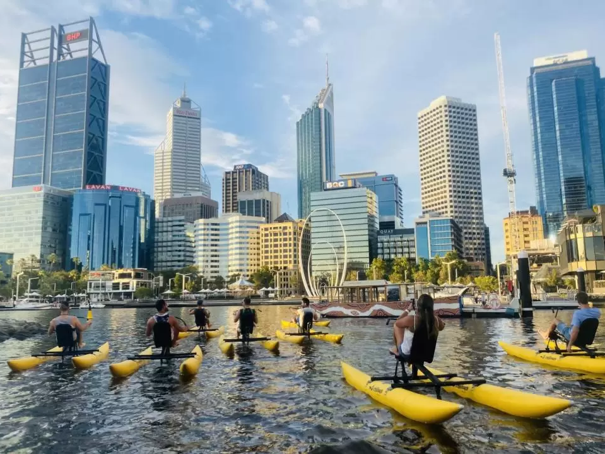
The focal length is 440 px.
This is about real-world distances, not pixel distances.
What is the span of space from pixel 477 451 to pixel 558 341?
1445cm

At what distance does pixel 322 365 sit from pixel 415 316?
6952mm

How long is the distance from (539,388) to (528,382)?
2.43 ft

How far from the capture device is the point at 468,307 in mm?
46928

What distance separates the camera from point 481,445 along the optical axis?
290 inches

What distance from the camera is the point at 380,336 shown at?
86.6 ft

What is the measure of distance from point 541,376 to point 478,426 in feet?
19.7

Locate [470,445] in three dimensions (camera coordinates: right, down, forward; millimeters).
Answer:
(2835, 3688, 7394)

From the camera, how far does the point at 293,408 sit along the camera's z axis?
1027cm

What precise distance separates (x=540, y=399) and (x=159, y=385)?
10.0m

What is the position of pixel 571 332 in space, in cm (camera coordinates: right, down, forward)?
(842, 330, 1364)

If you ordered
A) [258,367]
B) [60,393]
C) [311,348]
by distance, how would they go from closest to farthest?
[60,393]
[258,367]
[311,348]

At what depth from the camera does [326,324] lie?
32.7m

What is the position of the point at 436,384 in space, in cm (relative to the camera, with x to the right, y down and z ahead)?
(277, 325, 903)

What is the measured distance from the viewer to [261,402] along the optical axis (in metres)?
11.0

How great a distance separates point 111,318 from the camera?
61.4 m

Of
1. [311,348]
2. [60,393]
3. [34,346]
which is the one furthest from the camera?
[34,346]

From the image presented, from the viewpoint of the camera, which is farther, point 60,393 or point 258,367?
point 258,367

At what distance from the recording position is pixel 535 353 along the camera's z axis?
15.4 meters

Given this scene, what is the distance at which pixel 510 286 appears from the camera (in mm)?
65703

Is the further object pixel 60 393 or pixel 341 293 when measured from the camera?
pixel 341 293

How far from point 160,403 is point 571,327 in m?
12.3

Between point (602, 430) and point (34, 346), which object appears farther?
point (34, 346)
